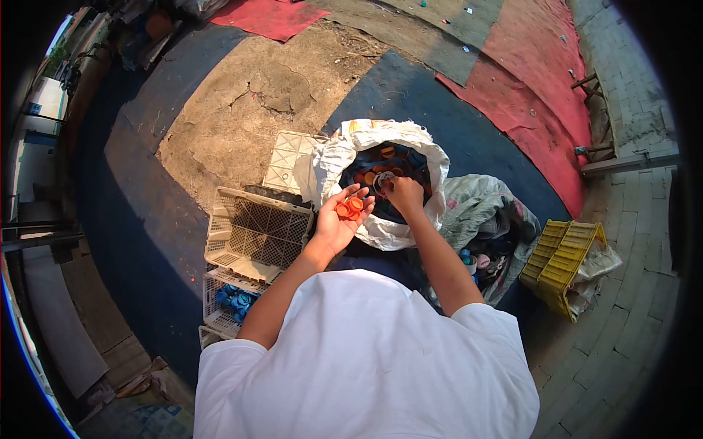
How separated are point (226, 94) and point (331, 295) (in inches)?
71.94

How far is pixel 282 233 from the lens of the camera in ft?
3.370

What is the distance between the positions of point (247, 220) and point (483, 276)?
111.3cm

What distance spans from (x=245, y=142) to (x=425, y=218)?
4.726ft

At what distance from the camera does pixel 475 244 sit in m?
0.750

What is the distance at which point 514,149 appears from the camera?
1399 mm

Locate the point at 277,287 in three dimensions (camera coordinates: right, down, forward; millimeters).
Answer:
(-134, 135, 423)

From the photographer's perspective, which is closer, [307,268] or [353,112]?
[307,268]

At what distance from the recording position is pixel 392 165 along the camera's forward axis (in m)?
0.656

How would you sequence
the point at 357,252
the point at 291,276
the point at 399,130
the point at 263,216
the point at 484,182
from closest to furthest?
the point at 291,276 < the point at 399,130 < the point at 357,252 < the point at 484,182 < the point at 263,216

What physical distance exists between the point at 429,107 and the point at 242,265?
1587 mm

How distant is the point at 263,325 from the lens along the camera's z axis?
37.0cm

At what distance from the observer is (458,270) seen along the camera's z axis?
0.388 metres

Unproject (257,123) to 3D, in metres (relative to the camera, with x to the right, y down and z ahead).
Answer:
(-0.649, -0.728, 1.480)

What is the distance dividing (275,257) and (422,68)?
1748 millimetres

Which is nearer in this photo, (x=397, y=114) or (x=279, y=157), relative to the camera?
(x=279, y=157)

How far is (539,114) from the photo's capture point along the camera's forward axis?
1.382m

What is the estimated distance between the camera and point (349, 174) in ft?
2.085

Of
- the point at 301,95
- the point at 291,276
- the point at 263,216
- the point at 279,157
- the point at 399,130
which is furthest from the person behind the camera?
the point at 301,95

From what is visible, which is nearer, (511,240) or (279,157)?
(511,240)

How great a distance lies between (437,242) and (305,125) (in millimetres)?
1298

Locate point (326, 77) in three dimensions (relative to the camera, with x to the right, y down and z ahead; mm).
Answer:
(-130, -1050, 1407)

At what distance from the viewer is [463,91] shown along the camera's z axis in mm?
1421
